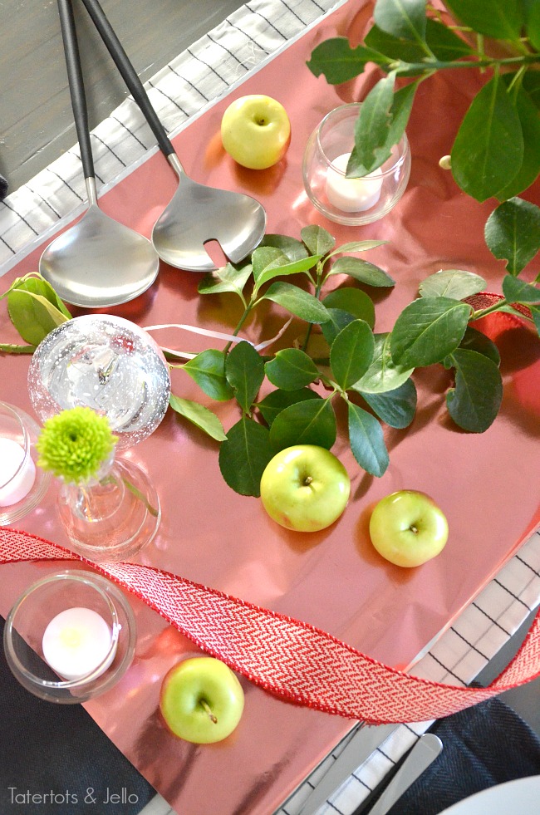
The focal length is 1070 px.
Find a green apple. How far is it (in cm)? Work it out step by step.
Position in the image: (305, 488)
Edges: (261, 489), (350, 486)
Apparent size = sqrt((350 - 261)^2 + (489 - 486)^2) = 89 px
Physical size: about 5.1 cm
Depth = focal length * physical size / apparent size = 1070 * 5.1 / 89 = 61.3 cm
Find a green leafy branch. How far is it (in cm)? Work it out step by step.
Position in the image: (355, 349)
Edges: (179, 411), (535, 287)
Apparent size = sqrt((535 - 179)^2 + (411 - 287)^2) = 377 px
Physical size: about 22.5 cm
Depth = focal length * physical size / apparent size = 1070 * 22.5 / 377 = 63.9 cm
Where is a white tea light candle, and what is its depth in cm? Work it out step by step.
Position in the image: (77, 643)
Edges: (49, 665), (105, 622)
Apparent size = sqrt((105 - 49)^2 + (665 - 622)^2) = 71 px
Physical size: about 4.0 cm
Depth = focal length * physical size / apparent size = 1070 * 4.0 / 71 = 60.3 cm
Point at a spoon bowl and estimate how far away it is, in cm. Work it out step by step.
Position in the image: (99, 262)
Edges: (39, 262), (159, 262)
Apparent size = 159 - 39 = 120 px
Physical size: about 7.6 cm
Depth = focal length * physical size / apparent size = 1070 * 7.6 / 120 = 67.8 cm
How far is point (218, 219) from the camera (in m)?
0.687
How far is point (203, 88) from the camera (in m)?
0.750
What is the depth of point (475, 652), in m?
0.677
